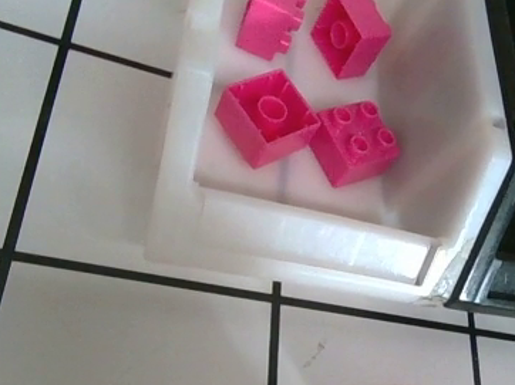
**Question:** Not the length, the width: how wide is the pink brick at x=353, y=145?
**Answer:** 3.8 cm

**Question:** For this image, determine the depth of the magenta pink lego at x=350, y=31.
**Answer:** 27.7 cm

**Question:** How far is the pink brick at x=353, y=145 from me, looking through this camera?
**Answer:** 25.0 cm

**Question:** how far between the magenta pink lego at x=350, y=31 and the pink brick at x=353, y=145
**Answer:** 6.8 cm

